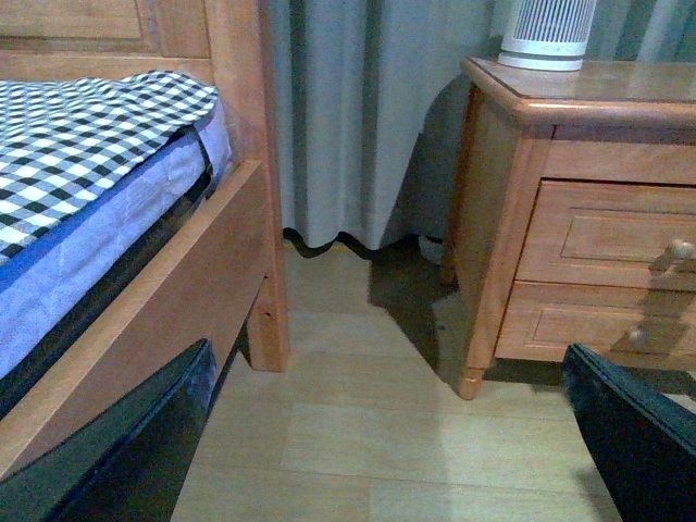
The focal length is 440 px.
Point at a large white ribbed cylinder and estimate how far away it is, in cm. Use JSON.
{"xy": [550, 33], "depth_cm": 62.0}
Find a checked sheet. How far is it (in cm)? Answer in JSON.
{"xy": [86, 143], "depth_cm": 31.2}
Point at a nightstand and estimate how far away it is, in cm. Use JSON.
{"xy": [512, 185], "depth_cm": 49.9}
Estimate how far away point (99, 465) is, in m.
0.064
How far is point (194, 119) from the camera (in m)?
0.412
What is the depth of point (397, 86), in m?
0.869
